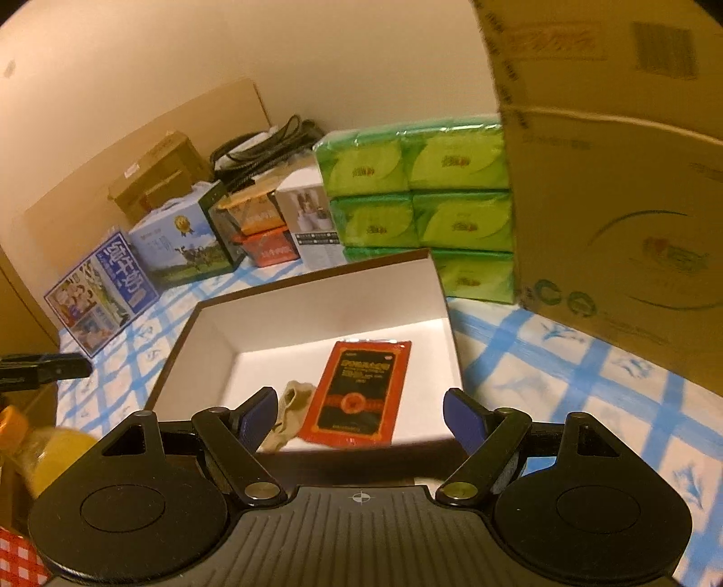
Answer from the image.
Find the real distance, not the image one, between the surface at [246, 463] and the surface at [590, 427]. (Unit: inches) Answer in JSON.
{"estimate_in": 3.8}

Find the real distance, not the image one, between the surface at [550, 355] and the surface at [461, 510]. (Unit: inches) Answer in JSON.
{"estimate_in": 14.4}

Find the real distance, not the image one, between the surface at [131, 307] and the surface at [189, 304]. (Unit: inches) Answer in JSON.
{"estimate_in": 8.5}

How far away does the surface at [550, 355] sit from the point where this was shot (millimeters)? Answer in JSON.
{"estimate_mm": 357}

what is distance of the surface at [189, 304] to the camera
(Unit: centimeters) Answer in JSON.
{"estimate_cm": 72.6}

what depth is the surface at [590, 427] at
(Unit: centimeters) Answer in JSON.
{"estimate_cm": 8.0}

